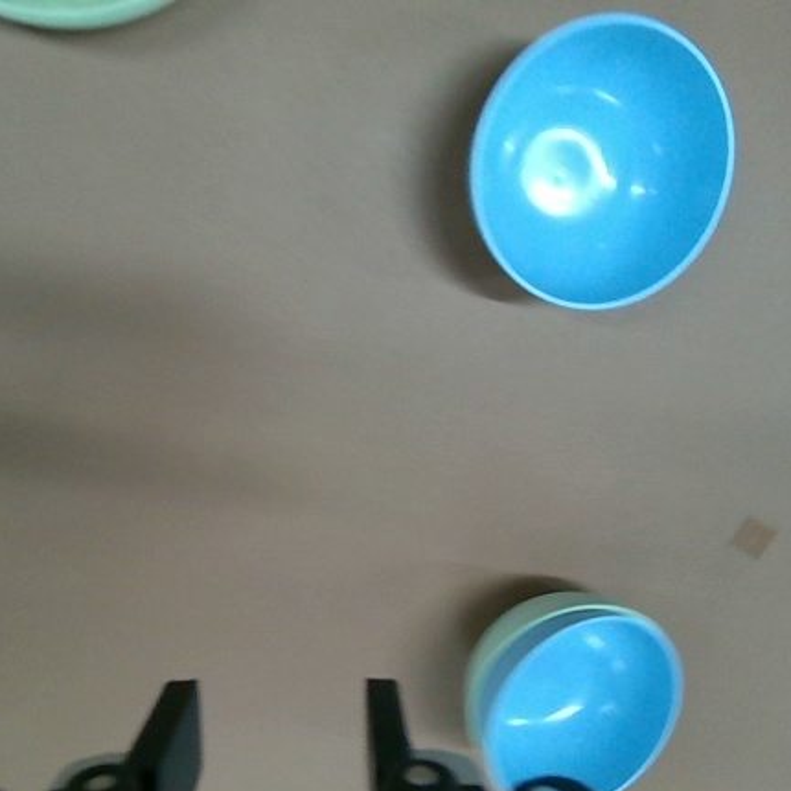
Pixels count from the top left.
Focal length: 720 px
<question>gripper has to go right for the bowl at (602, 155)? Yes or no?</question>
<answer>yes</answer>
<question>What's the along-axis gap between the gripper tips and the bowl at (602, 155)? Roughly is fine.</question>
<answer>about 0.24 metres</answer>
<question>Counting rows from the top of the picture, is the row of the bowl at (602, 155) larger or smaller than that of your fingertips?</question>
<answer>smaller</answer>
